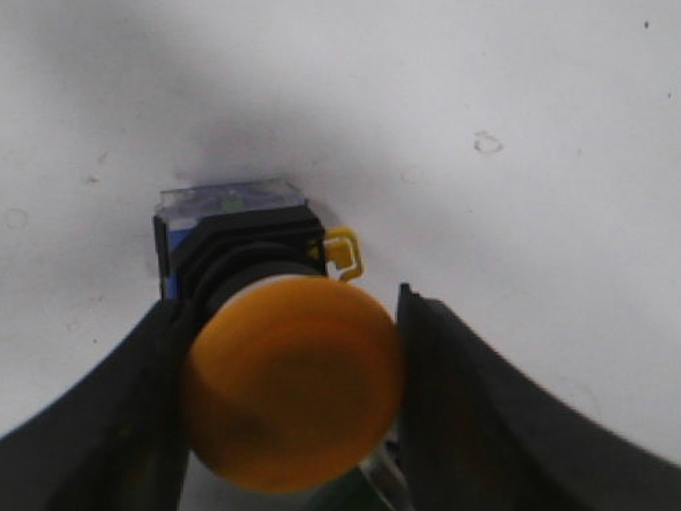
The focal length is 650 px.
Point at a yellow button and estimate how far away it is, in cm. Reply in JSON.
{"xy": [290, 383], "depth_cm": 10.6}
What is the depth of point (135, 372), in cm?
9.3
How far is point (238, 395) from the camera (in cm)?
10.4
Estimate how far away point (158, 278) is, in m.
0.175
